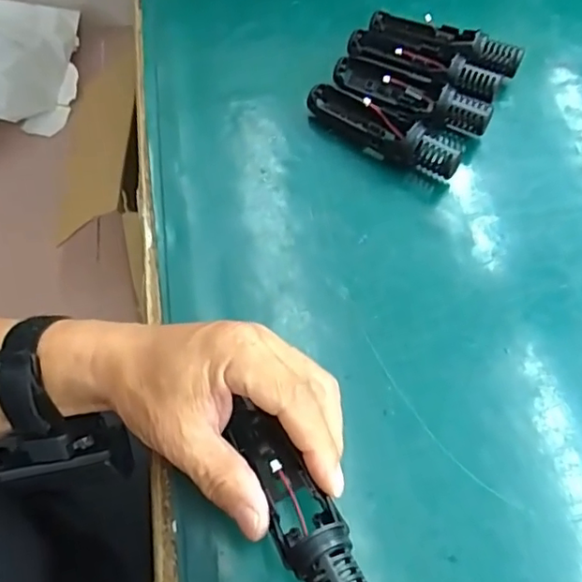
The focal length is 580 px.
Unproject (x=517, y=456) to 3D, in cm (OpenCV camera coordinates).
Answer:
(13.2, 9.7, 33.6)

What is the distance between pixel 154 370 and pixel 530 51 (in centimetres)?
42.5

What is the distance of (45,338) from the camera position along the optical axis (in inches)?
12.15

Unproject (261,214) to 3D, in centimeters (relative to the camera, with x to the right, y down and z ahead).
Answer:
(-2.1, -5.4, 40.8)

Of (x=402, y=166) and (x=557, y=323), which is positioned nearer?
(x=557, y=323)

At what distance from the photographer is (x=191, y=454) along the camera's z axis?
27.2 cm

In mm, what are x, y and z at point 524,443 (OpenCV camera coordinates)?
(137, 90, 339)

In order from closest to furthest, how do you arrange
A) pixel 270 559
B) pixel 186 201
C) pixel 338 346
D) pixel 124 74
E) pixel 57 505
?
pixel 270 559 → pixel 338 346 → pixel 186 201 → pixel 57 505 → pixel 124 74

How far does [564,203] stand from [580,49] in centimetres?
17.3

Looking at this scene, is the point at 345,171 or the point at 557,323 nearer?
the point at 557,323

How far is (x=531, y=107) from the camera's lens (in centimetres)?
46.4

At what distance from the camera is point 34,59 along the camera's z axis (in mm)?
1366

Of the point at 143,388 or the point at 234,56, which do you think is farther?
the point at 234,56

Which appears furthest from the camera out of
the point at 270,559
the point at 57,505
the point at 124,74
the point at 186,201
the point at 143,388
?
the point at 124,74

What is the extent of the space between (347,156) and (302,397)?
0.754 feet

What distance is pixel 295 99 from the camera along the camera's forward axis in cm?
45.5

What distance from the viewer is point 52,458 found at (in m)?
0.32

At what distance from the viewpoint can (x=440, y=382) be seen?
1.169ft

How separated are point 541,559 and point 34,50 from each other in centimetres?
147.0

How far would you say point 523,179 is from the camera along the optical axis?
1.410ft

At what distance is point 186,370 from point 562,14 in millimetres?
471

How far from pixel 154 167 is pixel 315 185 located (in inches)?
4.71

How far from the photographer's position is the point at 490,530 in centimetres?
31.8
